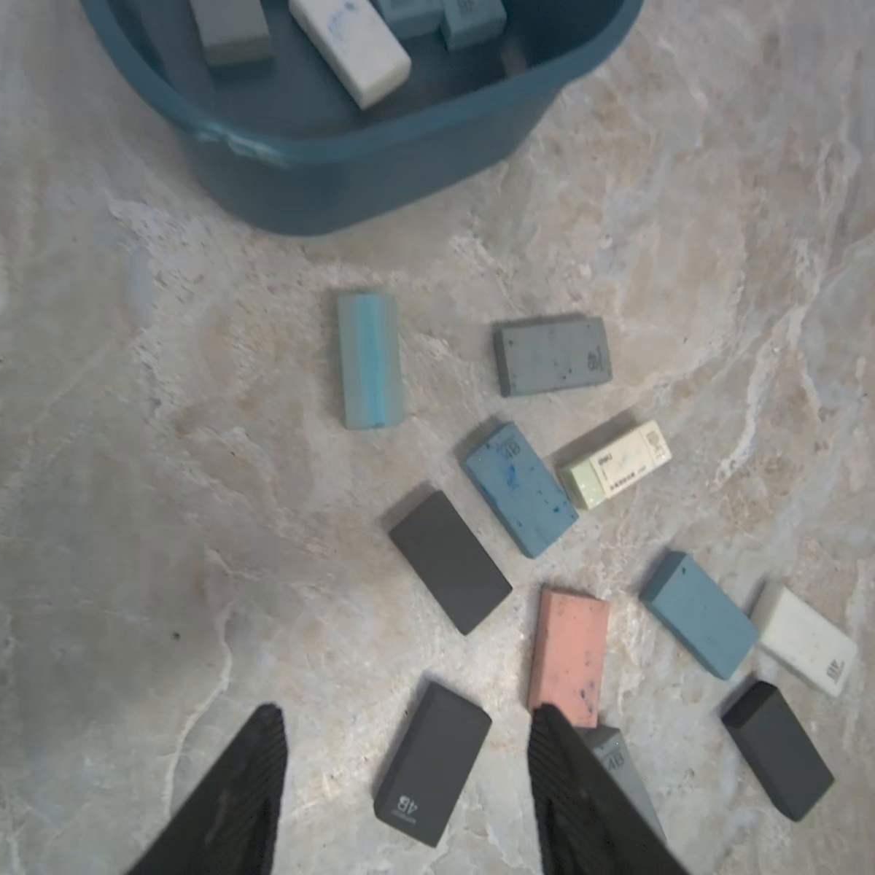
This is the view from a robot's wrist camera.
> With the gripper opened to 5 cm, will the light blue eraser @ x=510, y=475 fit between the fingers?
Yes.
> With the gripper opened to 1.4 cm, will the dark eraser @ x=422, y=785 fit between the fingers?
No.
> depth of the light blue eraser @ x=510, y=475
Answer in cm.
About 18.6 cm.
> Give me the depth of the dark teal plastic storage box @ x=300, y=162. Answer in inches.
About 4.8 in.
